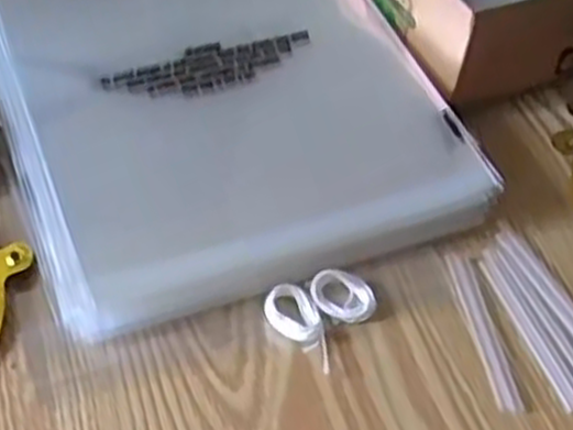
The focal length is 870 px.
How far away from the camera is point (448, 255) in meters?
0.430

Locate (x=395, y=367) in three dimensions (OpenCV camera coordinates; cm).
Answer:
(4.8, 6.8, 39.2)

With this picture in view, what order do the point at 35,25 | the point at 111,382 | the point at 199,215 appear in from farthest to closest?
the point at 35,25, the point at 199,215, the point at 111,382

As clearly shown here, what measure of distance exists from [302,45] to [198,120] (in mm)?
77

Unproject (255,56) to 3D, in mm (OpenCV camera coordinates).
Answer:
(-17, -85, 469)

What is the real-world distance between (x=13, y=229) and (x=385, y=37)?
22.4 cm

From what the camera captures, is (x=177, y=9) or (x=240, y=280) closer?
(x=240, y=280)

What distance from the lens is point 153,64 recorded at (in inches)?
18.07

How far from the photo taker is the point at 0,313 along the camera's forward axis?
38.2cm

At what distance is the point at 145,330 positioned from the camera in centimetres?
39.0

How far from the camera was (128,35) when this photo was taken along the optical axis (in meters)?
0.470

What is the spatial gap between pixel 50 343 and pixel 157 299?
0.052m

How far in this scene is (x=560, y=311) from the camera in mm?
417

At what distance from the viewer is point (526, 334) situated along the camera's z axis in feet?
1.332

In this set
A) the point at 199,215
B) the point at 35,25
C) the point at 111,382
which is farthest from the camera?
the point at 35,25

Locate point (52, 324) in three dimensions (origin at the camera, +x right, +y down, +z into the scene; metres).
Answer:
(-0.106, 0.050, 0.387)

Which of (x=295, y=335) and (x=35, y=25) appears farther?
(x=35, y=25)

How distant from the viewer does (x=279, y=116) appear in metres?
0.447

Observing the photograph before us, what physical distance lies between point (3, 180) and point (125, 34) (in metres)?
0.105

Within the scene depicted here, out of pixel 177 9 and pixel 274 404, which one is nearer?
pixel 274 404

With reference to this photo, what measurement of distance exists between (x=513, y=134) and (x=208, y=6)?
0.183 metres

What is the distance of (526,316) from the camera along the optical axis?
1.350 ft

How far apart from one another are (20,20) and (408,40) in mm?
213
